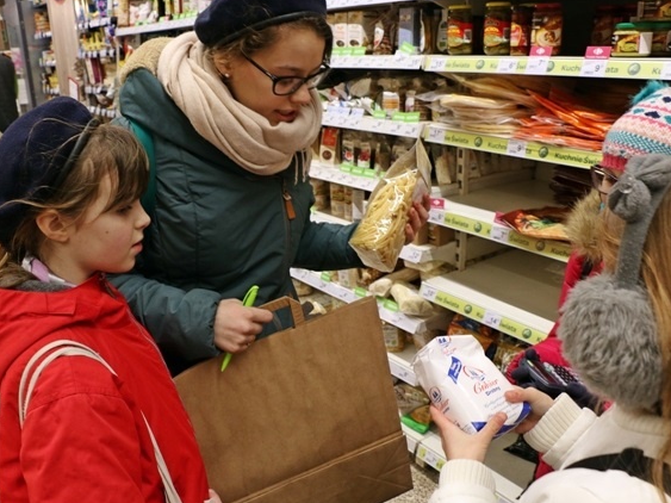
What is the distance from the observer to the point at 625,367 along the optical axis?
66 cm

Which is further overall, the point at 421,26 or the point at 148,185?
the point at 421,26

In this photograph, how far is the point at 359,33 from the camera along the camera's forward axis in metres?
2.50

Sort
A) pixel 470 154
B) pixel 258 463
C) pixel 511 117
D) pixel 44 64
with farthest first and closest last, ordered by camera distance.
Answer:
pixel 44 64 → pixel 470 154 → pixel 511 117 → pixel 258 463

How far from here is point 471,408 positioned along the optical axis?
1.02 metres

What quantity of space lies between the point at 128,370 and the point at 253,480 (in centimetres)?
43

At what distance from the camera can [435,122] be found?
2.22 meters

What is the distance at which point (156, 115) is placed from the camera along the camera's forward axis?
1.17 metres

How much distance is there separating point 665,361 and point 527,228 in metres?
1.24

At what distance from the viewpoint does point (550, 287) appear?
2.23 m

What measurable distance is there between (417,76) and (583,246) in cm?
135

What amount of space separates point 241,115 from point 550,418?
814 millimetres

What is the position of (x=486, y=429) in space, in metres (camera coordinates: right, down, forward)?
(0.25, 0.29, 1.00)

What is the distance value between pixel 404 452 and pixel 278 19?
0.97 m

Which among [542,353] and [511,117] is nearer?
[542,353]

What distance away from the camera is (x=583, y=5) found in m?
2.15

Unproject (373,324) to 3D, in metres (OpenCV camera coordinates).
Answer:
(0.08, 0.16, 1.29)

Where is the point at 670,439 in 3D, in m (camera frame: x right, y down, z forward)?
(0.37, 0.21, 0.66)

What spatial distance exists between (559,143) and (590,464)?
122 cm

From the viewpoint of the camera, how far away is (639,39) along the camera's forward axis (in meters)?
1.55

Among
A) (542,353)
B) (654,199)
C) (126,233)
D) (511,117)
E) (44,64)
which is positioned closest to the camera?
(654,199)

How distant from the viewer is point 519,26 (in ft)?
6.05

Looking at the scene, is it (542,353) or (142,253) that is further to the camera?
(542,353)
